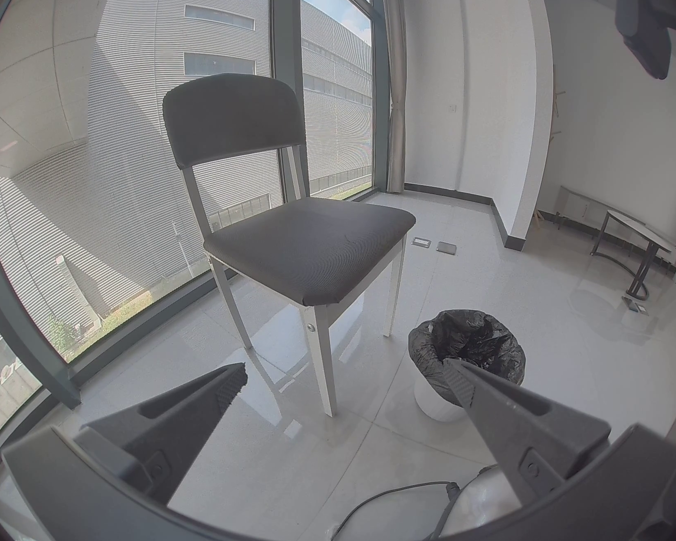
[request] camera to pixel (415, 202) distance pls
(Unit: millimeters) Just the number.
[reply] 2090
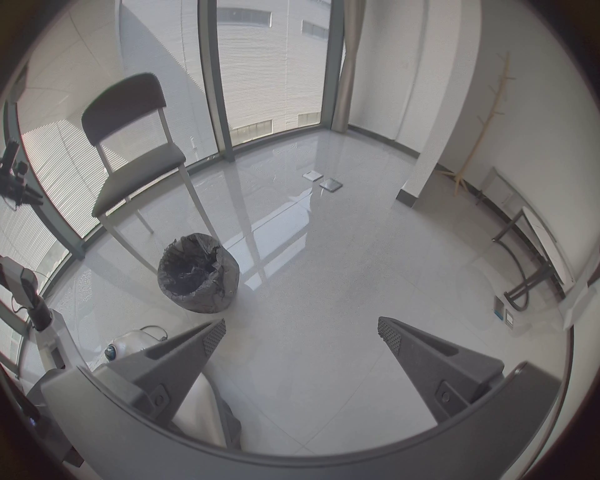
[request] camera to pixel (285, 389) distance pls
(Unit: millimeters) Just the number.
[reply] 438
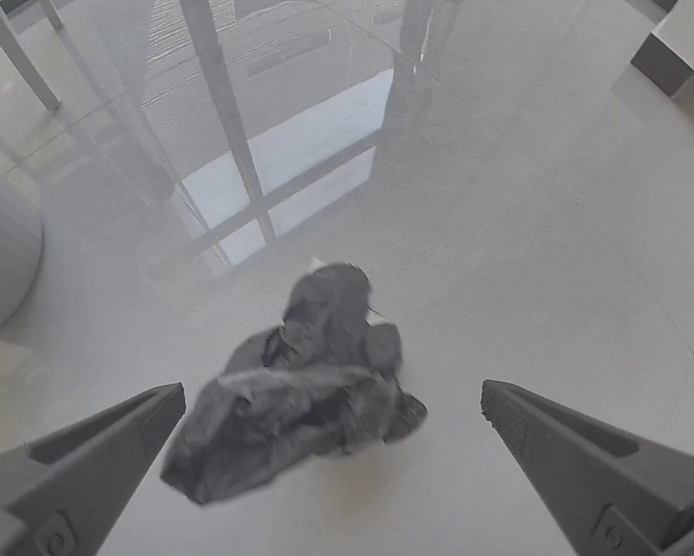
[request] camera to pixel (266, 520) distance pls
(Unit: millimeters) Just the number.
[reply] 216
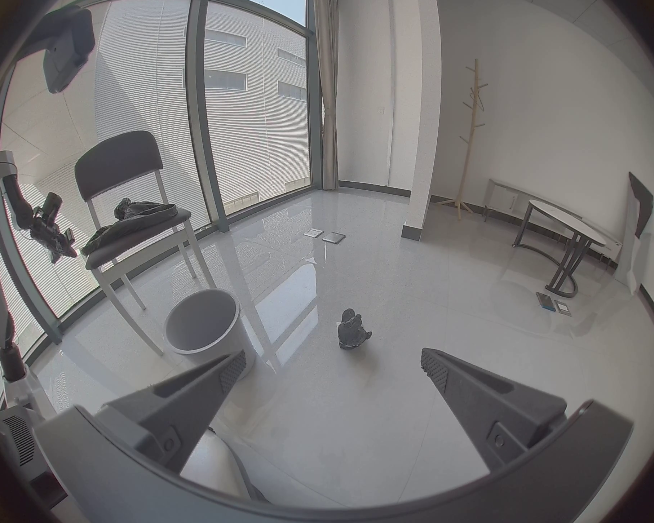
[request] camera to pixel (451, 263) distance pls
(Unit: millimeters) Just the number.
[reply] 998
